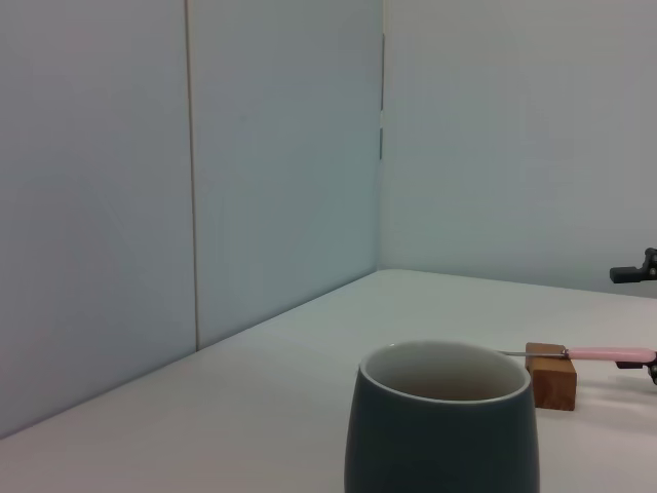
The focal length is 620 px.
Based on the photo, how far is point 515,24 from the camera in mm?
776

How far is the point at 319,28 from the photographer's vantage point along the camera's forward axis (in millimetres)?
702

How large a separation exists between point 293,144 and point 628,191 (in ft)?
1.33

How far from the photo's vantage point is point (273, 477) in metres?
0.36

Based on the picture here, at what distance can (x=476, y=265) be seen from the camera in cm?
84.9

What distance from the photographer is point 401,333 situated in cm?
61.5

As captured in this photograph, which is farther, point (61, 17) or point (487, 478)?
point (61, 17)

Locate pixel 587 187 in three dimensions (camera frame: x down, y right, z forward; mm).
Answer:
(-76, 326, 772)

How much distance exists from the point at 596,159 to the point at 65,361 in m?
0.63

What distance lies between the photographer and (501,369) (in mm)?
298

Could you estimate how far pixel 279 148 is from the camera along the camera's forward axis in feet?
2.13

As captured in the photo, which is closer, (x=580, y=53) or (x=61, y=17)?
(x=61, y=17)

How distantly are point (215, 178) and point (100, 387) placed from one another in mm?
204

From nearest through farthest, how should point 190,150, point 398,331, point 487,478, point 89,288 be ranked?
point 487,478, point 89,288, point 190,150, point 398,331

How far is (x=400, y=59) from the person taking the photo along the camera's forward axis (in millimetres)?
849

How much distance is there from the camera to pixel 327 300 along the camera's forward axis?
0.74 m

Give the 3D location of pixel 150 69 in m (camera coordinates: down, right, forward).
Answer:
(-0.139, -0.132, 0.485)

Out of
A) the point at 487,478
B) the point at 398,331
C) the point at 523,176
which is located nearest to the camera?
the point at 487,478

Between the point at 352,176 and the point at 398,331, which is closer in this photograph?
the point at 398,331

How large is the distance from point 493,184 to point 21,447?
2.063 ft

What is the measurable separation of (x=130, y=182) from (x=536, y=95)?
52.8 centimetres

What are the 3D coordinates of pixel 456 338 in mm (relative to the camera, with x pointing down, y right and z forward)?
(86, 129, 601)

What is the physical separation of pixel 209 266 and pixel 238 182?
0.284 feet
